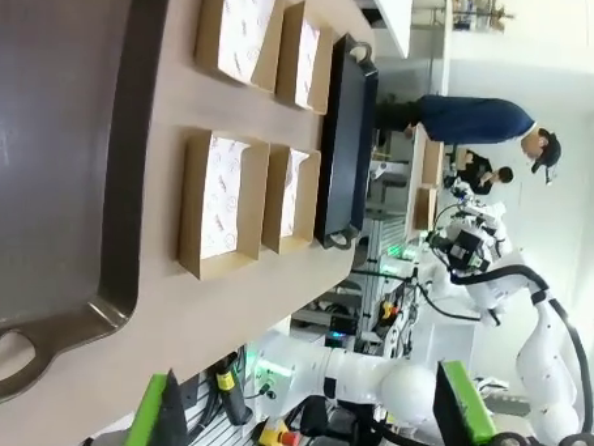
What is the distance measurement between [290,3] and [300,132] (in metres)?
0.205

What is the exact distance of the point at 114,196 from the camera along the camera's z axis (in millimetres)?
353

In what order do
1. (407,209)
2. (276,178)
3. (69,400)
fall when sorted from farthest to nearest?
(407,209) → (276,178) → (69,400)

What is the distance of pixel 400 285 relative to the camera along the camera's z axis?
2996mm

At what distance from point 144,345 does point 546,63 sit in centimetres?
438.8

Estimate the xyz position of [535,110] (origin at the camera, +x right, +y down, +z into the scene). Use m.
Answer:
(2.315, -1.099, 4.116)

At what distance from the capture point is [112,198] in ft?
1.157

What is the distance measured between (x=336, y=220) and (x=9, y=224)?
731mm

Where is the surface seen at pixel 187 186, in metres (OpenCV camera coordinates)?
(-0.108, -0.036, 0.457)

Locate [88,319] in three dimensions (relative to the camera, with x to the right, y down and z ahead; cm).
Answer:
(-16.0, 7.3, 33.3)

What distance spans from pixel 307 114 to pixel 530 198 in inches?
163.48

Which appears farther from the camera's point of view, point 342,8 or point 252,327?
point 342,8

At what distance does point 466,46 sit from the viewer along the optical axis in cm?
401.6

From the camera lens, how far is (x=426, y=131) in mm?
2466

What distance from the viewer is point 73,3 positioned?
0.284 meters

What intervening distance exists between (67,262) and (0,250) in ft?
0.208

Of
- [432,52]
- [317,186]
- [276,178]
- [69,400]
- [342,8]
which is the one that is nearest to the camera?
[69,400]

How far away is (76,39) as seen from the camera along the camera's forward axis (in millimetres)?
294

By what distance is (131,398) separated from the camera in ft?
1.337

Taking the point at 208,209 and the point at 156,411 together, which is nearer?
the point at 156,411

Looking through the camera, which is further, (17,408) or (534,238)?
(534,238)

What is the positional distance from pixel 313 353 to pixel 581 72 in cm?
395.4

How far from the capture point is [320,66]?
75.5 centimetres
